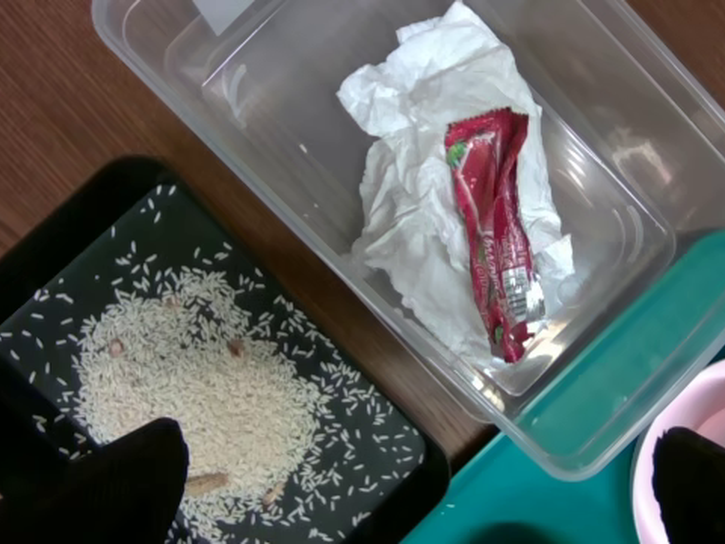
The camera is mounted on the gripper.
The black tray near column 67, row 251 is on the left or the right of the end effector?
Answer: left
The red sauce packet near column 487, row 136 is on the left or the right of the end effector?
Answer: right
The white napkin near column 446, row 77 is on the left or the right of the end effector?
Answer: right
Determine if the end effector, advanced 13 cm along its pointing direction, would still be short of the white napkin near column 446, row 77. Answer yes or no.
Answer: yes
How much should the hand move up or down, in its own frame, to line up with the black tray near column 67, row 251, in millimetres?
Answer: 48 mm down
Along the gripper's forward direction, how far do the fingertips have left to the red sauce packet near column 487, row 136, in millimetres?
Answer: approx. 206 mm
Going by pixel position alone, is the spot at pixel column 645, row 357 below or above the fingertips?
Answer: above
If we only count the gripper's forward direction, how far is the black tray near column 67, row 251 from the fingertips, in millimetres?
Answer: approx. 205 mm
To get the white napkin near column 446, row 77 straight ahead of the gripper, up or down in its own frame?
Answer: up
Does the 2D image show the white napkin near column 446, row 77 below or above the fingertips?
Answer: above
